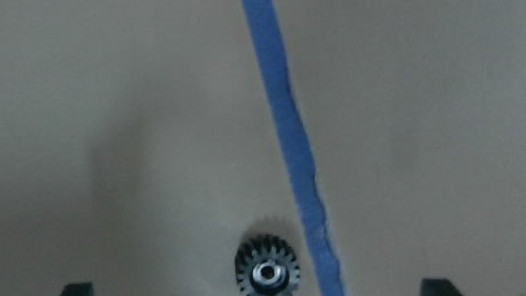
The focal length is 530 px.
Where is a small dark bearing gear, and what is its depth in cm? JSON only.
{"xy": [267, 265], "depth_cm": 18.4}
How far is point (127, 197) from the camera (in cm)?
18.2
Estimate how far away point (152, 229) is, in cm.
18.4
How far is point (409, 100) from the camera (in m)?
0.184
